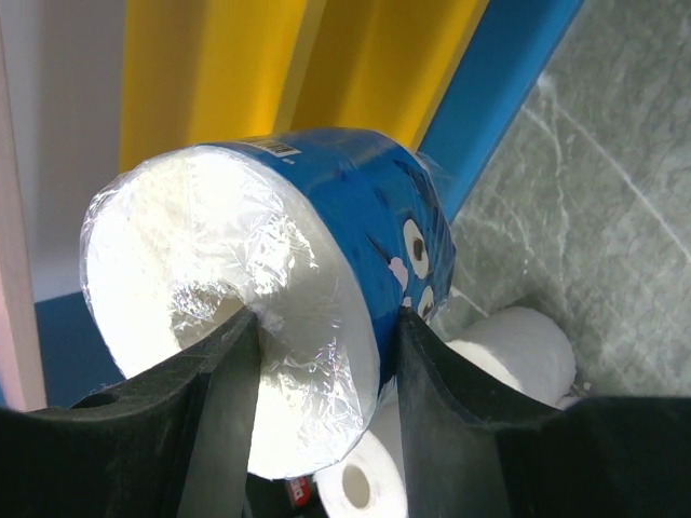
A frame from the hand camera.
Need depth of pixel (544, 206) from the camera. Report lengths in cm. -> 43.5 centimeters
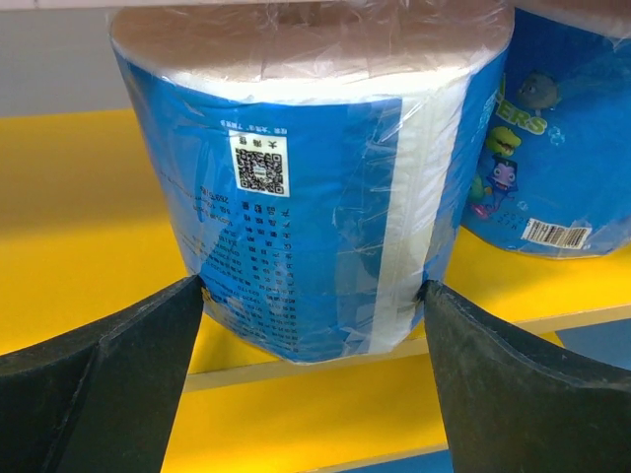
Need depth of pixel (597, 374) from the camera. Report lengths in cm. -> 6.7 centimeters
